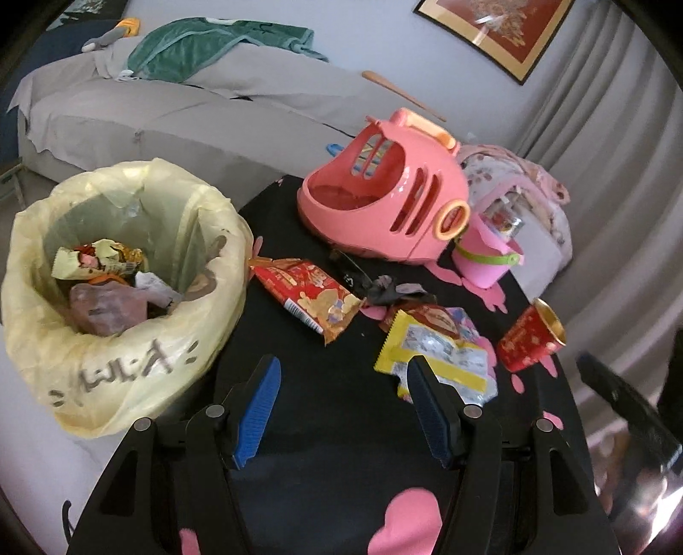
How far into the scene is the pink toy carrier seen at (384,201), counting from the camera?
(1) 95.1cm (2) 24.3cm (3) 48.1cm (4) 187.8cm
2

For this image, is the camera closer to the yellow-lined trash bin seen at (128,367) or not, when compared with the dark crumpled wrapper seen at (391,295)?
(1) Yes (2) No
1

What's the camera depth reading for the pink bucket seen at (487,261)?
(1) 34.4cm (2) 23.9cm
1

The yellow wrapper seen at (436,354) and the grey-covered sofa seen at (192,115): which is further from the camera?
(1) the yellow wrapper (2) the grey-covered sofa
2

Is the red snack wrapper seen at (307,295) further away from the camera than the black table seen at (325,436)?
(1) No (2) Yes
2

Please estimate how far the pink bucket seen at (487,261) lies from the tipped red paper cup seen at (532,340).
(1) 14.0cm (2) 8.6cm
1

Tell me if the tipped red paper cup seen at (532,340) is nearer to the camera than 40cm.
(1) Yes (2) No
1

Which of the two, the spot at pixel (254,437) or the spot at pixel (535,150), is further from the camera?
(1) the spot at pixel (254,437) (2) the spot at pixel (535,150)
2

